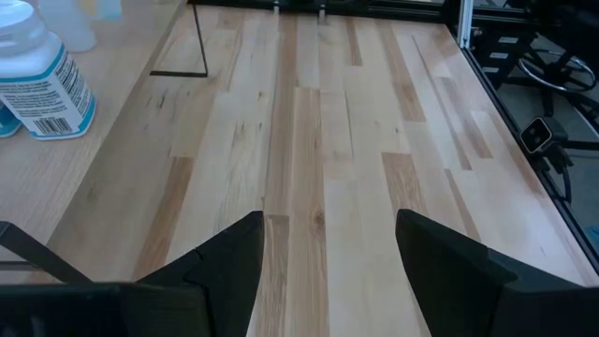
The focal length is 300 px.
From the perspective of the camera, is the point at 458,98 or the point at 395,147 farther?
the point at 458,98

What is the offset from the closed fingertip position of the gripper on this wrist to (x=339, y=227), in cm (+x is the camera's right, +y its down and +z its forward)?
(3.4, 4.9, 25.6)

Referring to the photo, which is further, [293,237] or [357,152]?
[357,152]

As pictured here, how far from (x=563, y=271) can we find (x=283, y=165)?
0.362m

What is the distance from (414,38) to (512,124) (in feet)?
0.974

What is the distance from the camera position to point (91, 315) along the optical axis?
0.118 feet

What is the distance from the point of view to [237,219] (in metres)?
0.362

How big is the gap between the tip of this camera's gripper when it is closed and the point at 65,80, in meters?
0.216

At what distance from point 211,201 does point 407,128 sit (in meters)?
0.321

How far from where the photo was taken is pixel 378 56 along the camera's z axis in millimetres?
618

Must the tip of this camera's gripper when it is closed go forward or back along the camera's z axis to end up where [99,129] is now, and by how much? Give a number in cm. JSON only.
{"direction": "forward", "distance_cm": 12.5}

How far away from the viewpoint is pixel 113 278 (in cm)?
30.8

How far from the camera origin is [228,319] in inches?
2.78

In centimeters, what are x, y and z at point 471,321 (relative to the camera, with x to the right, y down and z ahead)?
(3.7, 3.3, 6.6)

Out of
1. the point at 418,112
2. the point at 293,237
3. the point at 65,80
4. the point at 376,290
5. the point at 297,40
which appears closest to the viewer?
the point at 65,80

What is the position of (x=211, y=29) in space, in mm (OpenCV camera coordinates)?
(-192, -298, 632)

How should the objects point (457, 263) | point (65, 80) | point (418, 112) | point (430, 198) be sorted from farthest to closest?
point (418, 112) → point (430, 198) → point (65, 80) → point (457, 263)

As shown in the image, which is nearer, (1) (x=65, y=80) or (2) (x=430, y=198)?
(1) (x=65, y=80)

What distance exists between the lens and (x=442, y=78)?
586 millimetres

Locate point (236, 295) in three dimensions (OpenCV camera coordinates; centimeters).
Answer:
(-1.6, 3.1, 7.5)

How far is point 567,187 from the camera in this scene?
16.48 inches

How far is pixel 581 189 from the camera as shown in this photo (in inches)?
17.04

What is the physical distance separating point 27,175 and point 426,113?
1.686 feet

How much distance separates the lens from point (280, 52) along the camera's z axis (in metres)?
0.597

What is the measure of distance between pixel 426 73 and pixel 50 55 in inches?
22.83

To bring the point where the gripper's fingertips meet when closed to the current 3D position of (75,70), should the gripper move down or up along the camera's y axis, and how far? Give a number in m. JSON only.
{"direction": "up", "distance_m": 0.093}

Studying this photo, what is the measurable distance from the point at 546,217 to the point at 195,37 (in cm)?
66.5
